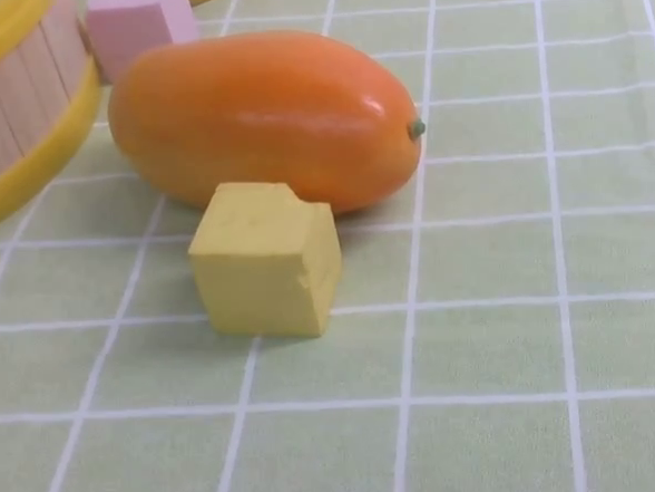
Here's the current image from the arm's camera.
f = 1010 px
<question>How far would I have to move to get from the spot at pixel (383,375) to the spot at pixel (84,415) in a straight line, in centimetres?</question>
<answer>9.0 centimetres.</answer>
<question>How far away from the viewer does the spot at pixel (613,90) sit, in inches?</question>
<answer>15.1 inches.</answer>
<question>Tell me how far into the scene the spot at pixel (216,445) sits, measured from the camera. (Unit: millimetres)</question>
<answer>289 millimetres.</answer>
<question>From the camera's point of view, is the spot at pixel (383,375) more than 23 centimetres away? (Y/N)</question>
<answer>Y.</answer>
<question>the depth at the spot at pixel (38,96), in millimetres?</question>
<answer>392 millimetres.</answer>
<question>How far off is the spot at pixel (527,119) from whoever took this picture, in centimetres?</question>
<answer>38.0 centimetres.</answer>
